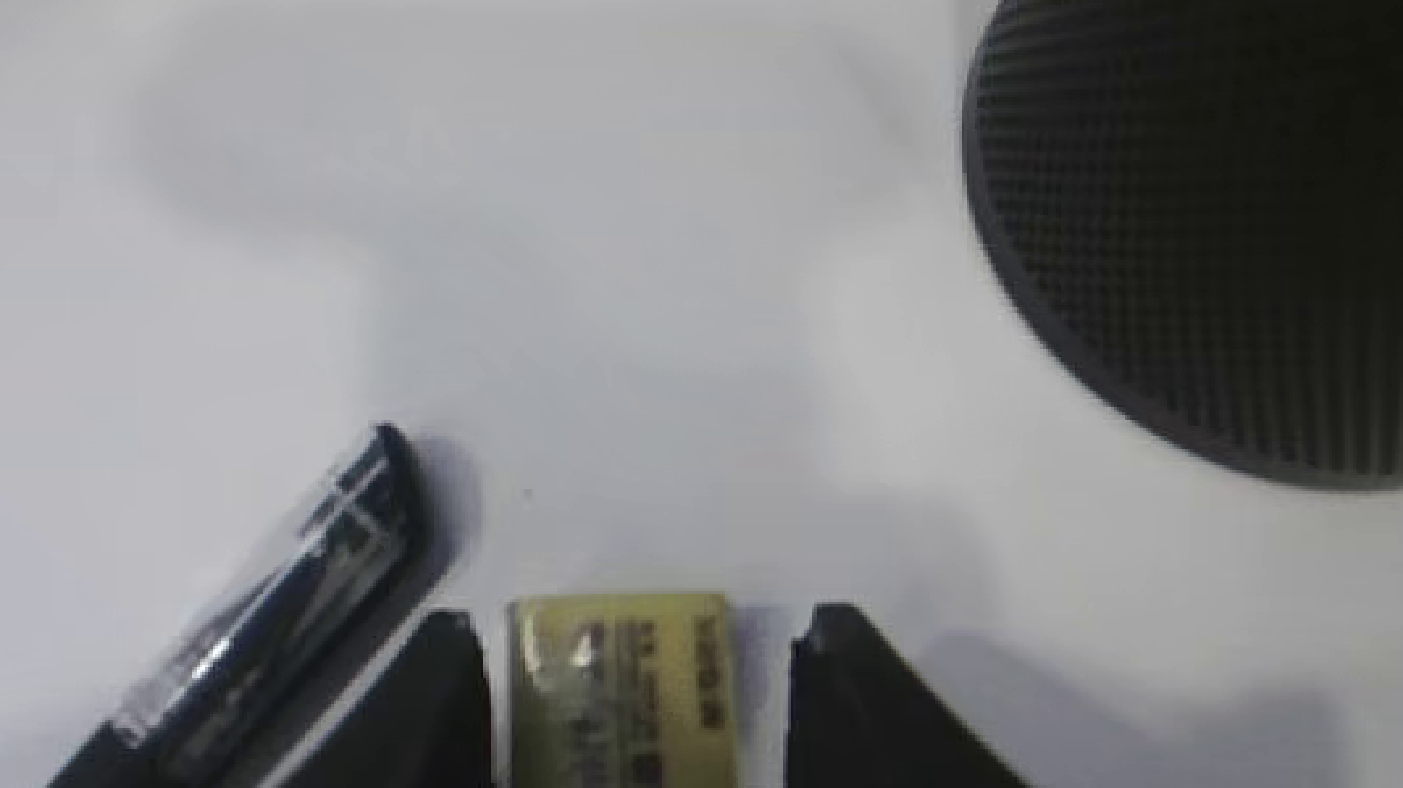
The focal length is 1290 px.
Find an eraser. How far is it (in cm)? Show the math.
Position in the image: (629, 776)
Endpoints: (509, 778), (735, 773)
Size in pixels = sqrt((735 - 509)^2 + (778 - 773)^2) = 226 px
Real size: about 2.1 cm
Distance from the camera = focal length * real size / size in pixels = 1290 * 2.1 / 226 = 12.0 cm
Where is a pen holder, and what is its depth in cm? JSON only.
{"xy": [1246, 140], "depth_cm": 10.5}
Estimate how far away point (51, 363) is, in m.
0.14
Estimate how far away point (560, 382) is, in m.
0.14
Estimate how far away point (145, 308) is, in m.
0.15
